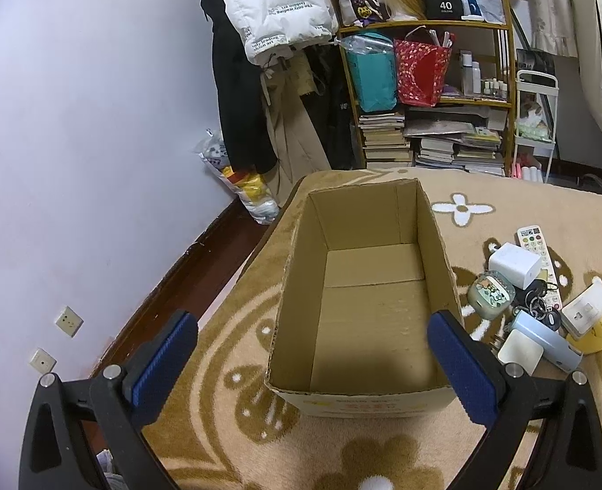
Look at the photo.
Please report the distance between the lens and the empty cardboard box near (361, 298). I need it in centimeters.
Somewhere near 33.4 centimeters.

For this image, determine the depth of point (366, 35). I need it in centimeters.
Around 78.0 centimeters.

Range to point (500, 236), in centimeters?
33.4 centimeters, roughly.

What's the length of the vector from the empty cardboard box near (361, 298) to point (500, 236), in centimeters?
They're about 24.0 centimeters apart.

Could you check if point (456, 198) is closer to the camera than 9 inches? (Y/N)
N

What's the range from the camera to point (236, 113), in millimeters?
I'd estimate 922 millimeters.

